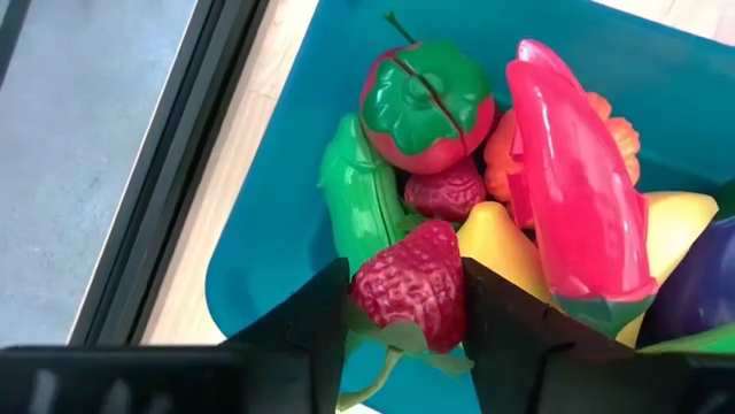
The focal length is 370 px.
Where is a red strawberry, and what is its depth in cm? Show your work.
Location: (407, 288)
Edges: (378, 325), (462, 269)
Size in the image = sqrt((462 - 378)^2 + (325 - 269)^2) = 101 px
Real size: about 2.5 cm
Depth = focal length * real size / size in the image = 370 * 2.5 / 101 = 9.2 cm
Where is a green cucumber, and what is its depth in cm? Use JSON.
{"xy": [356, 173], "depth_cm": 13.6}
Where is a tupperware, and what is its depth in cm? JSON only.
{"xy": [662, 70], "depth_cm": 15.2}
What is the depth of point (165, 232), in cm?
17.0
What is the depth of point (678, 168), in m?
0.150
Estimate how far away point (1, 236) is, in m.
0.670
